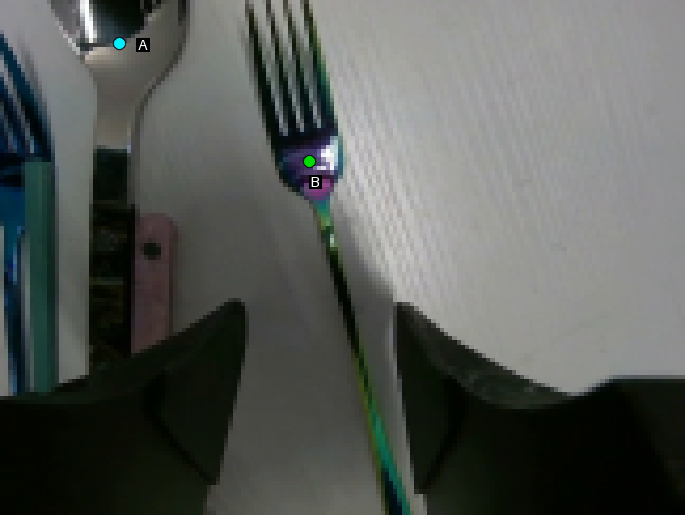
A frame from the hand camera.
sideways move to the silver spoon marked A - 5.5 cm to the left
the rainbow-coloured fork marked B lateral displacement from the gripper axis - 0.4 cm to the left
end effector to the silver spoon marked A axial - 3.9 cm
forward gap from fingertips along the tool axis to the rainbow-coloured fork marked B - 3.5 cm
